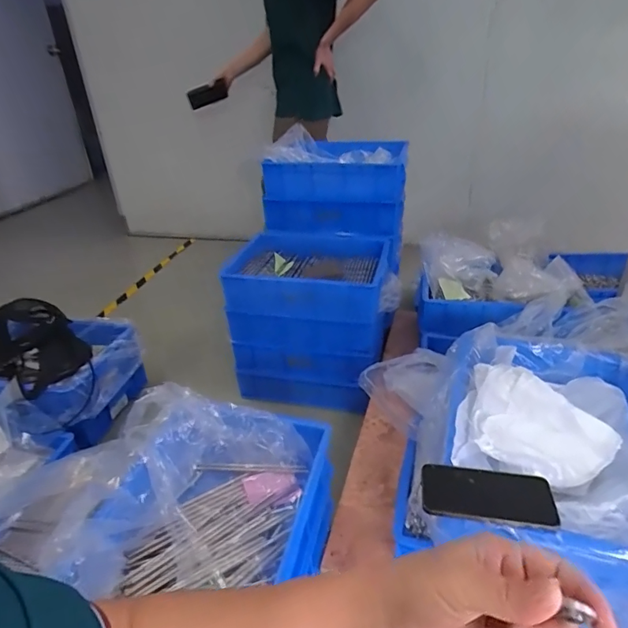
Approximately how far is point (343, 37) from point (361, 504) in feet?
4.39

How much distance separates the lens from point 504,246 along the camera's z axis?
138.4cm

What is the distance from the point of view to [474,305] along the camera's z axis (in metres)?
1.16

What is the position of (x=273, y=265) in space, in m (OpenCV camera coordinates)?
(-0.115, -0.140, 1.267)

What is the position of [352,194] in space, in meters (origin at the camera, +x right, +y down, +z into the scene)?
(0.106, -0.331, 1.219)

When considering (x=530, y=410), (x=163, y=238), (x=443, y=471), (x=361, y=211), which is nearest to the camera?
(x=443, y=471)

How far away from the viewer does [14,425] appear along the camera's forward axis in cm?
111.9

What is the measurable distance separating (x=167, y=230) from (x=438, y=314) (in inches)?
81.37

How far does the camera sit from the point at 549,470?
61.3 centimetres

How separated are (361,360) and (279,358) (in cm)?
23.3

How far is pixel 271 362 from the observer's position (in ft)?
4.06

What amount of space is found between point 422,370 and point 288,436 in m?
0.33

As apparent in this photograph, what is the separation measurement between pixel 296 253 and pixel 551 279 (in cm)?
68.2

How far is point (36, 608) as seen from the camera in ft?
0.82

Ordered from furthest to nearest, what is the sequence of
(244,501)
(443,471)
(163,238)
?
(163,238)
(244,501)
(443,471)

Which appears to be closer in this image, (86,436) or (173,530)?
(173,530)

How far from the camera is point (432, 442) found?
2.599 ft

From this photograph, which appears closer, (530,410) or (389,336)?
(530,410)

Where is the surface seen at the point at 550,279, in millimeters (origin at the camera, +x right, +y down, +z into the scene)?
(609, -88, 1133)

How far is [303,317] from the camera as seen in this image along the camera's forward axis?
1132 mm

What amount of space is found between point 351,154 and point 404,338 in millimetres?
587

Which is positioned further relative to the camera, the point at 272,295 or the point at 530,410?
the point at 272,295

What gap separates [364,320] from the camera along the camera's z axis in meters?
1.09
